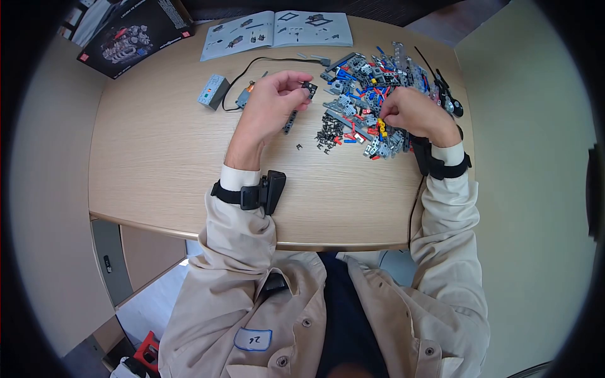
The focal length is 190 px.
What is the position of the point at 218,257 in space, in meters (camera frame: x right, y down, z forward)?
(-0.131, 0.094, 0.252)

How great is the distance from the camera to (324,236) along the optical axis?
357mm

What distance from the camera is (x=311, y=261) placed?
1.322 ft

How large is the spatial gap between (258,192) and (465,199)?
1.084 ft

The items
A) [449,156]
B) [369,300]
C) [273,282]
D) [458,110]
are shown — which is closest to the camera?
[449,156]

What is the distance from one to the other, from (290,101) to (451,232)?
332mm

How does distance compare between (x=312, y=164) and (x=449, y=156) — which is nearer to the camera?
(x=449, y=156)

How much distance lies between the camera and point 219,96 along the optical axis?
0.325m

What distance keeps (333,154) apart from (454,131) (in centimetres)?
21.3

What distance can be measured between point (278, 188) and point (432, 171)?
254 mm

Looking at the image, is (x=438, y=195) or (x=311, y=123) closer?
(x=438, y=195)

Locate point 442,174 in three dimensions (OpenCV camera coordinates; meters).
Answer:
(0.208, -0.029, 0.243)

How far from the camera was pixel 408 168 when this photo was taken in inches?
13.89

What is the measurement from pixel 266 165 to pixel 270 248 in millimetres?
152

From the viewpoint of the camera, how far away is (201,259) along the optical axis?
28.7cm

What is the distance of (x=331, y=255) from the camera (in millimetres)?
507

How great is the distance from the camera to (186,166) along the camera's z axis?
33.9 cm

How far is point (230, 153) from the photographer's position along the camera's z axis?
0.768ft

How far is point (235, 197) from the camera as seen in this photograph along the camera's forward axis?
25.7cm

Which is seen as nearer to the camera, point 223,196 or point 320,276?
point 223,196

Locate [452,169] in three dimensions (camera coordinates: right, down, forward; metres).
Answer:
(0.214, -0.035, 0.225)

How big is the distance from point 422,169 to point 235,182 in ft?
1.030

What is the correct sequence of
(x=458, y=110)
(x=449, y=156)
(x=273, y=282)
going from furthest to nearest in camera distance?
(x=458, y=110) > (x=273, y=282) > (x=449, y=156)
